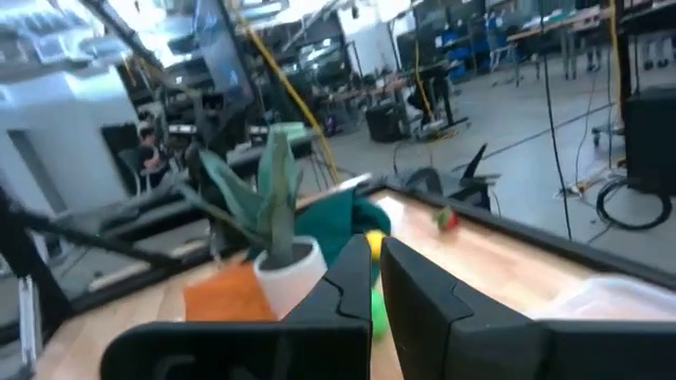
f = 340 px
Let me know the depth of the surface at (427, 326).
6.5 centimeters
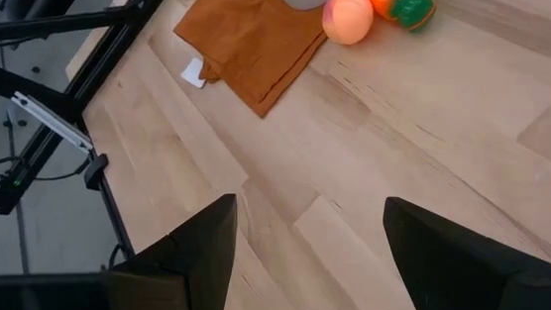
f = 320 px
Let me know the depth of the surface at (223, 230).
8.4 centimeters
